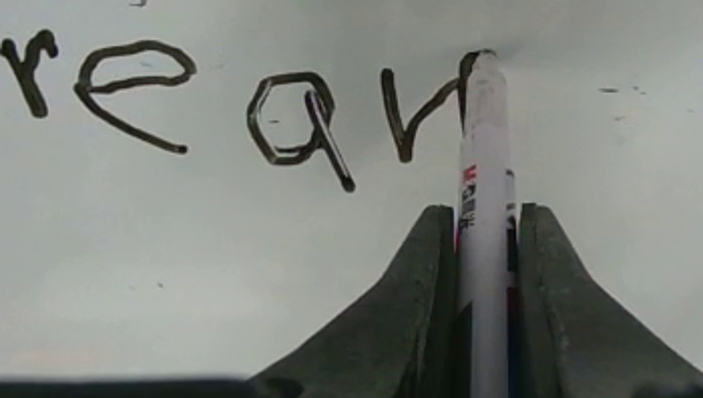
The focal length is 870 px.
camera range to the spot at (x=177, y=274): 10.0 inches
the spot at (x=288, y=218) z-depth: 9.1 inches
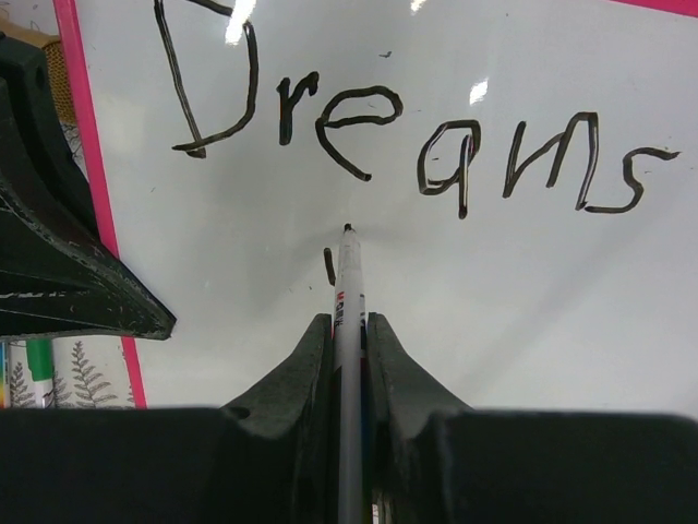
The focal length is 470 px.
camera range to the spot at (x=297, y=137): 6.4 inches
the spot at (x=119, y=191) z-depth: 6.8 inches
